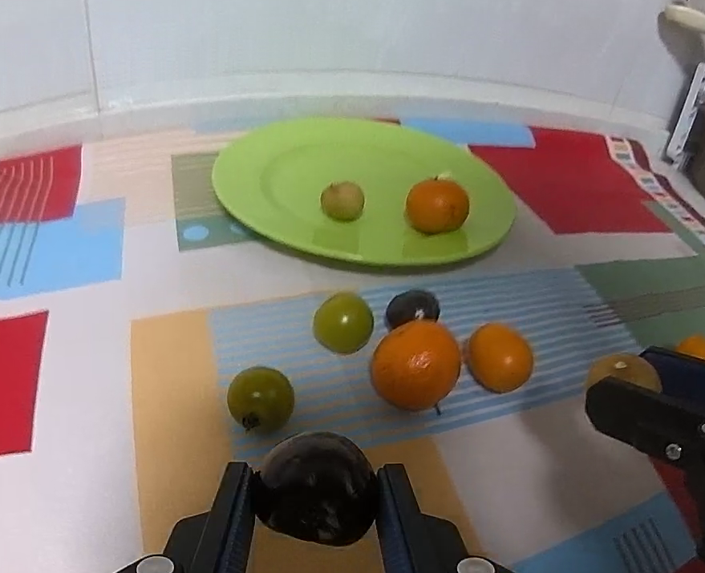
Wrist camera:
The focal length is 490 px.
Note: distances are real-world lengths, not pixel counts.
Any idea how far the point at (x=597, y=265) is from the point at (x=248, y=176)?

26 centimetres

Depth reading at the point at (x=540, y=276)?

32 centimetres

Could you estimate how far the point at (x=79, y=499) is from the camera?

16 centimetres

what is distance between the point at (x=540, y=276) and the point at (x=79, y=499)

30 centimetres

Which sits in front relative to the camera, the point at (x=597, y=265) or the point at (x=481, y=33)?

The point at (x=597, y=265)

